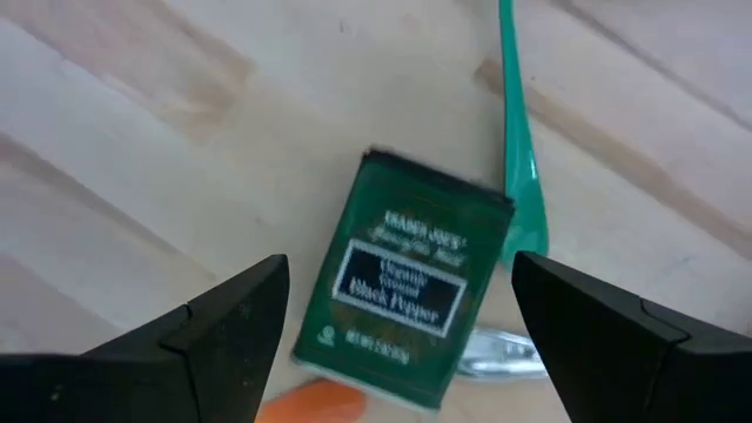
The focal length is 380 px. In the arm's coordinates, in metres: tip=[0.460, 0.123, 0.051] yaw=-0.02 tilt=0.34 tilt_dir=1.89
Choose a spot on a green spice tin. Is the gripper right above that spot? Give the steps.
Green spice tin: at (424, 222)
Going straight down, the gripper lands at: (412, 260)
Error right in the image ≈ 0.005 m
Error up in the image ≈ 0.013 m
Image right, in the arm's axes = (cos(yaw), sin(yaw)) = (cos(-0.02), sin(-0.02)) = (1.000, -0.020)
Image up, in the arm's axes = (-sin(yaw), cos(yaw)) = (0.020, 1.000)
Move = error right · image right + error up · image up = 0.005 · (1.000, -0.020) + 0.013 · (0.020, 1.000) = (0.005, 0.013) m
Target = tip + move = (0.460, 0.123) + (0.005, 0.013) = (0.465, 0.136) m
Length of the move = √(0.005² + 0.013²) = 0.014 m
Lined up (within 0.02 m)? 0.014 < 0.02, so yes
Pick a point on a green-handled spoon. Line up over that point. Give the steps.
Green-handled spoon: at (525, 235)
Going straight down, the gripper lands at: (412, 260)
Error right in the image ≈ 0.047 m
Error up in the image ≈ 0.006 m
Image right, in the arm's axes = (cos(yaw), sin(yaw)) = (cos(-0.02), sin(-0.02)) = (1.000, -0.020)
Image up, in the arm's axes = (-sin(yaw), cos(yaw)) = (0.020, 1.000)
Move = error right · image right + error up · image up = 0.047 · (1.000, -0.020) + 0.006 · (0.020, 1.000) = (0.047, 0.005) m
Target = tip + move = (0.460, 0.123) + (0.047, 0.005) = (0.507, 0.128) m
Length of the move = √(0.047² + 0.005²) = 0.047 m
Lined up to begin with (within 0.02 m)? 0.047 ≥ 0.02, so no
